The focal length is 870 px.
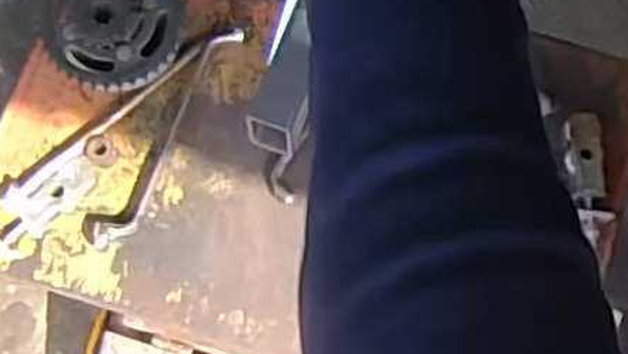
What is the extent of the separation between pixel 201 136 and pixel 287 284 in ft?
0.556

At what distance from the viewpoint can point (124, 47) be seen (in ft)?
2.694

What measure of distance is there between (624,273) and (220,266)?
698 millimetres

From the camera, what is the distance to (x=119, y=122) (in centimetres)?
85.4

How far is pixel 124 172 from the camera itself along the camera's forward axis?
0.844m

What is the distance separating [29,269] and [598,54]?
0.593 metres

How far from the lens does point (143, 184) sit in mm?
843

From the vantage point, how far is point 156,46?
83.2cm

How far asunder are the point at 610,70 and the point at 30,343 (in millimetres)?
851

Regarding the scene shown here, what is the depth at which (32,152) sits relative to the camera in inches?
33.63

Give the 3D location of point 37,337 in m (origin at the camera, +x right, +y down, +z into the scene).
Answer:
(-0.388, 0.226, 1.226)

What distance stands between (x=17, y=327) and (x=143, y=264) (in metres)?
0.495

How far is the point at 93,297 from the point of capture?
81.8 centimetres

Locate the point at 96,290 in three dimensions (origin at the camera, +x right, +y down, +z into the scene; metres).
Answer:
(-0.204, 0.106, 0.816)

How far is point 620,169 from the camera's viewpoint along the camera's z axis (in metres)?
0.832

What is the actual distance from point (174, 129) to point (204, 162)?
0.044m

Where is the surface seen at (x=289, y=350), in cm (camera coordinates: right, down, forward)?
(-2.3, 16.0, 79.6)

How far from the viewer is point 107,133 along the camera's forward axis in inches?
33.27
